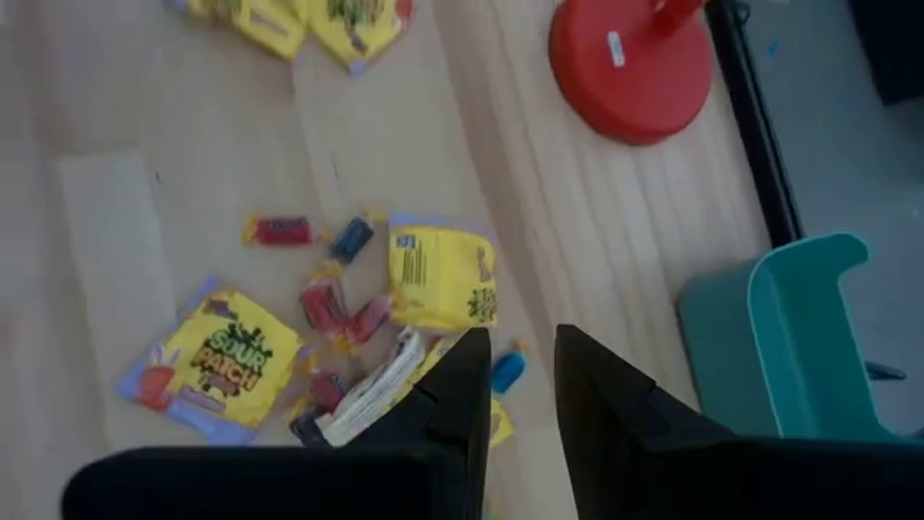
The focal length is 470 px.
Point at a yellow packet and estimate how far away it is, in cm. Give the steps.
Location: (441, 254)
Edges: (442, 220), (442, 330)
Size in pixels = 330 − 220 = 110 px
Actual size ≈ 7.5 cm
Distance = focal length × actual size ÷ size in pixels = 470 × 7.5 ÷ 110 = 32.0 cm
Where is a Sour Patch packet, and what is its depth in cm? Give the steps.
Location: (210, 376)
Edges: (167, 335), (273, 402)
Size in pixels = √((273 − 167)² + (402 − 335)²) = 125 px
Actual size ≈ 7.0 cm
Distance = focal length × actual size ÷ size in pixels = 470 × 7.0 ÷ 125 = 26.3 cm
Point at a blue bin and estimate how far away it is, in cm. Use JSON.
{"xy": [768, 331], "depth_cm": 41.5}
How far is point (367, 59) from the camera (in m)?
0.32
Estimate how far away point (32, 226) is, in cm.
25.0
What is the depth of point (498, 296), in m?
0.34
